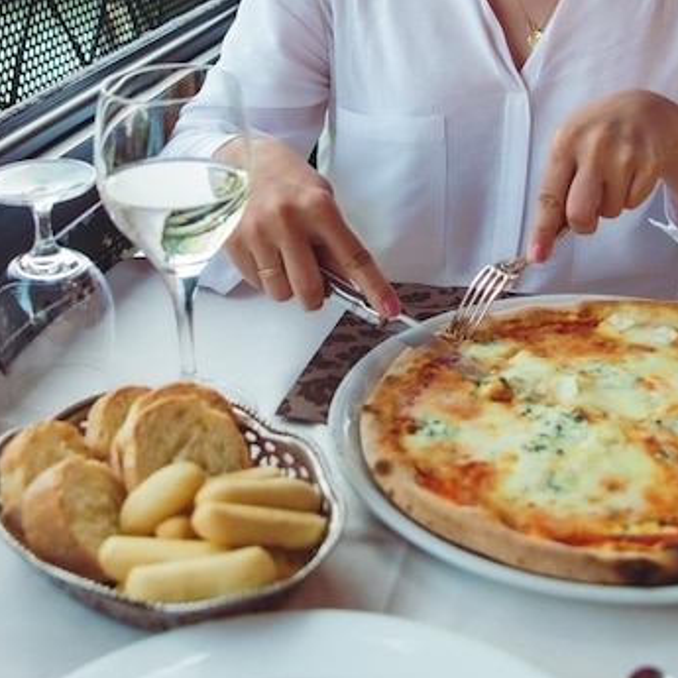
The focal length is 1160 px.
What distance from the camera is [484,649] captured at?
0.77m

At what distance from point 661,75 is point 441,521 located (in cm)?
106

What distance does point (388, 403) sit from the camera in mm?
1123

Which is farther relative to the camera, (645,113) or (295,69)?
(295,69)

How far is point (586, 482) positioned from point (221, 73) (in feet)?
1.70

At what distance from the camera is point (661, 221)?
177cm

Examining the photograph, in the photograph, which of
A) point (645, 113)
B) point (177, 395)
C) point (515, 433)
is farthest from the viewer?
point (645, 113)

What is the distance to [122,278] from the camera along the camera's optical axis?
146 centimetres

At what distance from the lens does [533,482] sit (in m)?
1.03

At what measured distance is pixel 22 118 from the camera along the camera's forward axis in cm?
169

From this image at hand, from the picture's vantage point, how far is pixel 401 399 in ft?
3.74

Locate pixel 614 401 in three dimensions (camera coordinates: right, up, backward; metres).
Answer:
(0.28, -0.06, -1.16)

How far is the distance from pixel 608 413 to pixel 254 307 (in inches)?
17.8

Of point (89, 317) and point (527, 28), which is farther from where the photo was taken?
point (527, 28)

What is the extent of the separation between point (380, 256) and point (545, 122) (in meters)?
0.32

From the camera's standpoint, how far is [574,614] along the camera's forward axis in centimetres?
88

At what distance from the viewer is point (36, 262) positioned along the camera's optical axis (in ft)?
3.95

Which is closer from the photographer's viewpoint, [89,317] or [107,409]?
[107,409]

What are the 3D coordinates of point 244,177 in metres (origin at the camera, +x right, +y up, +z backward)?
(-0.09, 0.15, -1.06)

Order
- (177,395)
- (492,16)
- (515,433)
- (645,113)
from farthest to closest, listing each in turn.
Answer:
1. (492,16)
2. (645,113)
3. (515,433)
4. (177,395)

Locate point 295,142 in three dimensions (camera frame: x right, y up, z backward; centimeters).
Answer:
(-7, 31, -185)

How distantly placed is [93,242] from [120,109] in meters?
0.56

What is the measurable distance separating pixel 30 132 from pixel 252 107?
34 cm
